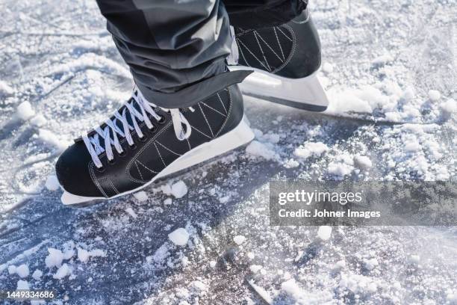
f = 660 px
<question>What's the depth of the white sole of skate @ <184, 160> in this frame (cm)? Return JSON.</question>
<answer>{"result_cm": 96.7}</answer>
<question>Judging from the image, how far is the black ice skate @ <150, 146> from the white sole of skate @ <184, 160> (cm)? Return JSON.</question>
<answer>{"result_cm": 6.4}</answer>
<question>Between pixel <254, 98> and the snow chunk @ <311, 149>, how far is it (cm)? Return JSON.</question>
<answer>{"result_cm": 13.7}</answer>
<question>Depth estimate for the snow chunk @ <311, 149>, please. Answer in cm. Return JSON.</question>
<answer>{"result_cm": 98.0}</answer>
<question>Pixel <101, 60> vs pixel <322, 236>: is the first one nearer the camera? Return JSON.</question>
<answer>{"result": false}</answer>
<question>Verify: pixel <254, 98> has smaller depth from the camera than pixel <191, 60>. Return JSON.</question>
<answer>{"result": false}</answer>
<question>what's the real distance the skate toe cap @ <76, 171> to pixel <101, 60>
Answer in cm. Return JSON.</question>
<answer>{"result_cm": 27.6}</answer>
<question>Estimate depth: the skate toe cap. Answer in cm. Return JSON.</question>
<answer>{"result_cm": 93.0}</answer>
